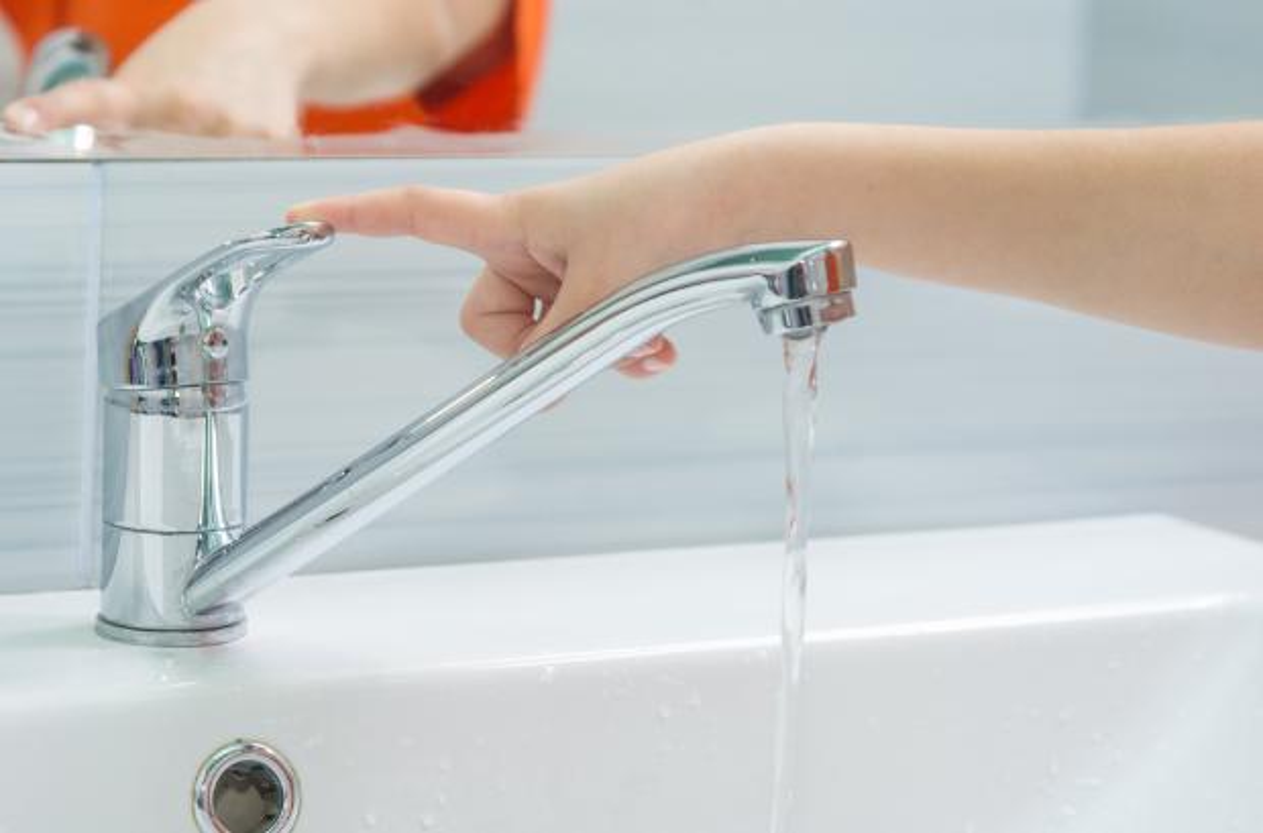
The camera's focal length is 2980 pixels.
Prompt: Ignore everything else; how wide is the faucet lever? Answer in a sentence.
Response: I'd put it at 4.1 centimeters.

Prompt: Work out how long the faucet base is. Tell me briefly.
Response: 5.0 centimeters.

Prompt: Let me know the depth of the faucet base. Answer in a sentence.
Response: The faucet base sits about 99.1 centimeters away.

